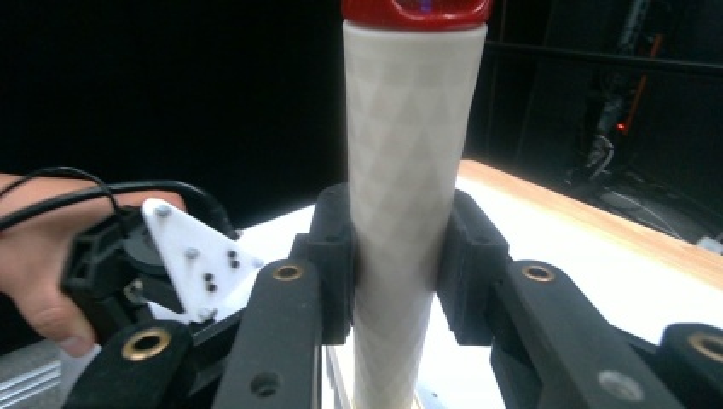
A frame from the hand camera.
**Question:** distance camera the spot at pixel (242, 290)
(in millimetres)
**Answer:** About 214 mm.

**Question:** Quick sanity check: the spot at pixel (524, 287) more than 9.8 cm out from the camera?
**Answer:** No

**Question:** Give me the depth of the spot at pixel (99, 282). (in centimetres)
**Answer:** 19.2 cm or so.

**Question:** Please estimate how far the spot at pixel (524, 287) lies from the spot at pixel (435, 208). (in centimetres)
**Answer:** About 2.3 cm.

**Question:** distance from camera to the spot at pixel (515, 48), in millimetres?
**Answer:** It's roughly 1126 mm from the lens.

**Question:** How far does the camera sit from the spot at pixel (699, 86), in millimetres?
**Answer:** 1438 mm from the camera.

